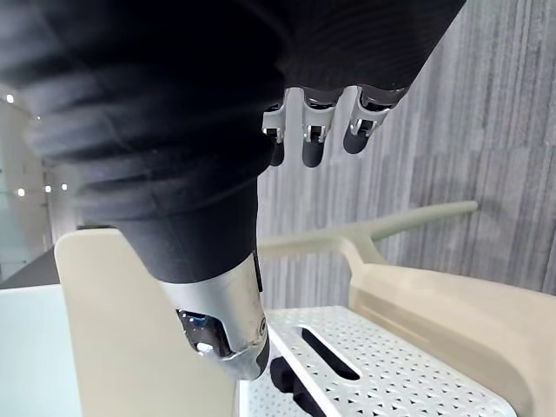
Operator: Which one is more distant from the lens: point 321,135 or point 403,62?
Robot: Point 321,135
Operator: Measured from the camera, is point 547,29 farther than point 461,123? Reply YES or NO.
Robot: NO
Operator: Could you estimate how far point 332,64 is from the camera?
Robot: 7.5 centimetres
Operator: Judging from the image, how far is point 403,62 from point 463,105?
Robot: 65.7 centimetres
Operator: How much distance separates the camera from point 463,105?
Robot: 58.1 centimetres
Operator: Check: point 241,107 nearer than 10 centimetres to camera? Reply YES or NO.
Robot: YES
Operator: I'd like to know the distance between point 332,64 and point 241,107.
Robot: 3.6 centimetres
